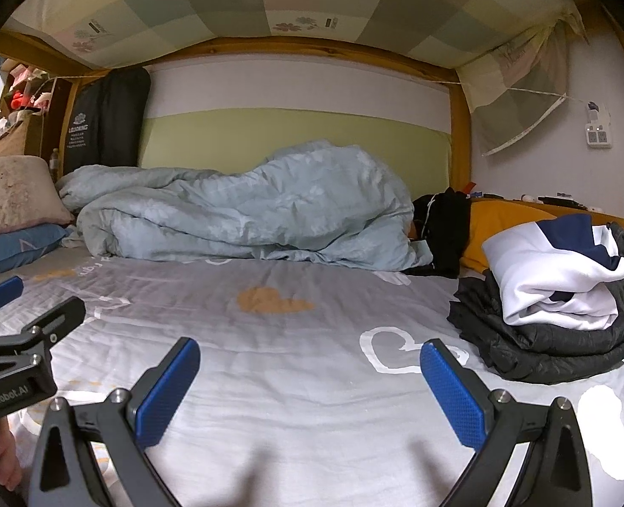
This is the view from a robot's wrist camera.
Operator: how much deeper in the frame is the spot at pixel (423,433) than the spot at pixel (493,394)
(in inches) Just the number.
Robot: 3.6
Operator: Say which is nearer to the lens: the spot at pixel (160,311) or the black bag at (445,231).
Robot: spot at pixel (160,311)
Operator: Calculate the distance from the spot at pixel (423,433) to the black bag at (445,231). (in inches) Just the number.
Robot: 29.0
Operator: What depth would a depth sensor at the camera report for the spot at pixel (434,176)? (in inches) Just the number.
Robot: 41.8
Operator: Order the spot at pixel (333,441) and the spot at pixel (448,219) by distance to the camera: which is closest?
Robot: spot at pixel (333,441)
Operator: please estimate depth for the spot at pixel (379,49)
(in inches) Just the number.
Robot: 33.4
